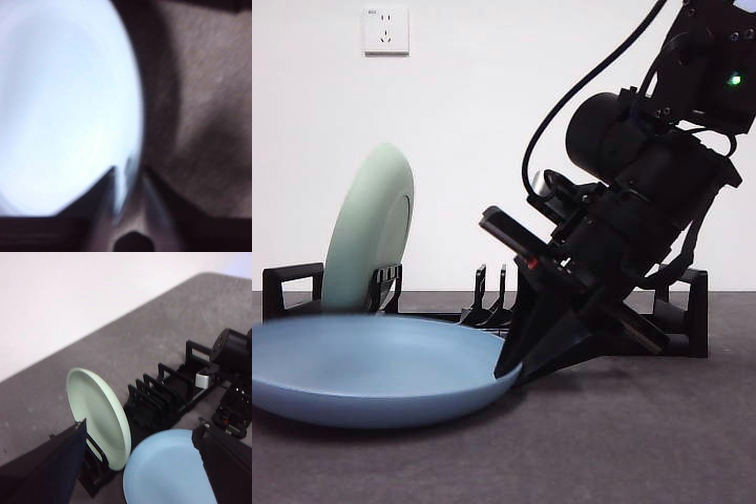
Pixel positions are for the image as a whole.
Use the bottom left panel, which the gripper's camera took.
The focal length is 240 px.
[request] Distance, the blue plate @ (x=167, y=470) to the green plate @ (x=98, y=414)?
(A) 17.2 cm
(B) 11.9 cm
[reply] (A) 17.2 cm
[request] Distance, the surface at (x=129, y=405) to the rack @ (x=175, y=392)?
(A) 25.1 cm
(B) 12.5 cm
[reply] (B) 12.5 cm
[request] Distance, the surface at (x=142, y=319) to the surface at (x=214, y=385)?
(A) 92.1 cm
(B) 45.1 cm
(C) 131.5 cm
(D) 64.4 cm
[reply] (B) 45.1 cm
